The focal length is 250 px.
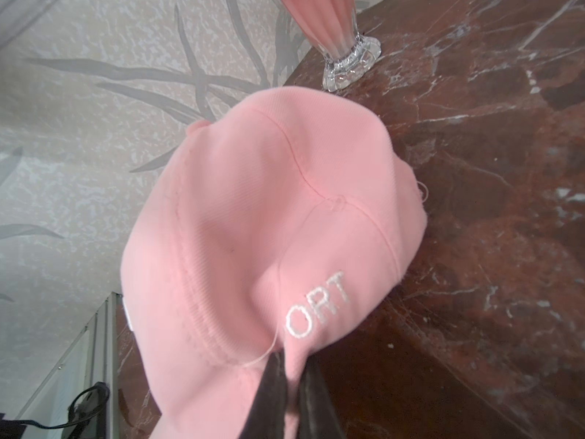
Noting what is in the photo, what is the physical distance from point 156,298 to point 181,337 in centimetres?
1.8

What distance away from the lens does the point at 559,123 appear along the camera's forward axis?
0.532 feet

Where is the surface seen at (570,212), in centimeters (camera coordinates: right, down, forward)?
(15.1, -0.4, 13.5)

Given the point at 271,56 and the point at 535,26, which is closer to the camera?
the point at 535,26

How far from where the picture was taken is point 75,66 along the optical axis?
40.6 centimetres

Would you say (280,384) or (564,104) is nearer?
(280,384)

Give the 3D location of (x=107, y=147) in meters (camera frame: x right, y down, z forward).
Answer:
(-0.342, -0.124, 0.453)

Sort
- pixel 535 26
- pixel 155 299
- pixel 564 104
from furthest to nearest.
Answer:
pixel 535 26, pixel 564 104, pixel 155 299

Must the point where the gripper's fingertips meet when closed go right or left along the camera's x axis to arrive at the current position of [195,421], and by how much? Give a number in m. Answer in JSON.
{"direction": "left", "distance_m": 0.038}

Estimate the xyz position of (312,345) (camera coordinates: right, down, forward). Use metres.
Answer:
(0.006, 0.038, 0.080)

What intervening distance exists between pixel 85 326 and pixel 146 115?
416 mm

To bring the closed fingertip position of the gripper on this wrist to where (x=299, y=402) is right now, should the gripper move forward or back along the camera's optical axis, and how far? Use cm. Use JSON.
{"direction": "back", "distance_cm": 2.1}

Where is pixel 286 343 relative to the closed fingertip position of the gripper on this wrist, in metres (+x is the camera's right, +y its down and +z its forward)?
(-0.002, -0.013, -0.014)

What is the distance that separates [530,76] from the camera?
193 millimetres

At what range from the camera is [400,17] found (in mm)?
374

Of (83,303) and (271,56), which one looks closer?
(83,303)

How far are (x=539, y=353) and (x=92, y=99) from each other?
0.614m

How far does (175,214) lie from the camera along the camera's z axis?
102 millimetres

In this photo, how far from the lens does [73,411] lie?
12.22 inches

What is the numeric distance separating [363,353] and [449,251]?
8.3cm

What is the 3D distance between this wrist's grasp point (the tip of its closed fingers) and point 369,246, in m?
0.052

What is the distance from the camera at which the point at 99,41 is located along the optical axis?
1.362ft

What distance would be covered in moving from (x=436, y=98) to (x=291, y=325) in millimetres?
255

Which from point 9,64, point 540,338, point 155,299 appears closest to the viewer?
point 155,299

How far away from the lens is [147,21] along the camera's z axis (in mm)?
444

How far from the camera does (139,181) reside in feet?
1.615
